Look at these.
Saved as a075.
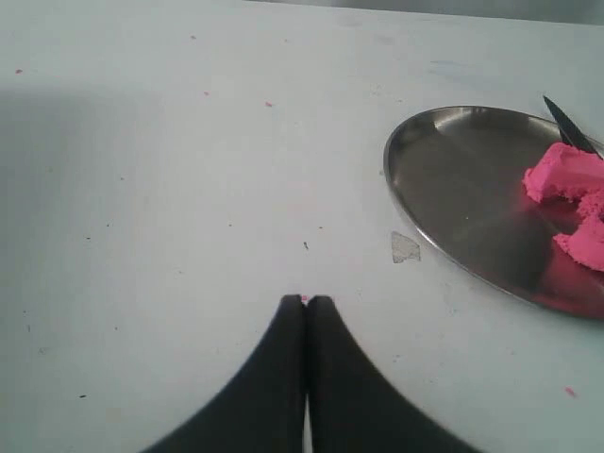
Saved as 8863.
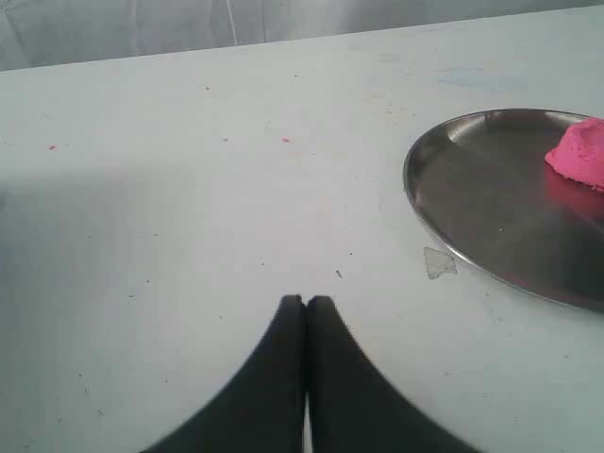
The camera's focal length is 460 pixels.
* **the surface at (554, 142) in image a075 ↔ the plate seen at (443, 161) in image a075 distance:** 12.8 cm.
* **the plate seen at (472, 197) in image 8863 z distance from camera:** 38.2 cm.
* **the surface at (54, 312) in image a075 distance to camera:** 25.0 cm.
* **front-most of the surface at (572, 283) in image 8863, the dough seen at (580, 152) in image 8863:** The surface at (572, 283) in image 8863.
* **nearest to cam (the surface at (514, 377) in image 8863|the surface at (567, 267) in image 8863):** The surface at (514, 377) in image 8863.
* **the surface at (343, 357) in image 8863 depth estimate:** 8.5 cm.
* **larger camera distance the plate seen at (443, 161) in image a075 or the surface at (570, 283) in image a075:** The plate seen at (443, 161) in image a075.
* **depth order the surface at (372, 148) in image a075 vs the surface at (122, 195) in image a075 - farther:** The surface at (372, 148) in image a075.
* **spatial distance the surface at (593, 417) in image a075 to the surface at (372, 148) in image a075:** 26.1 cm.
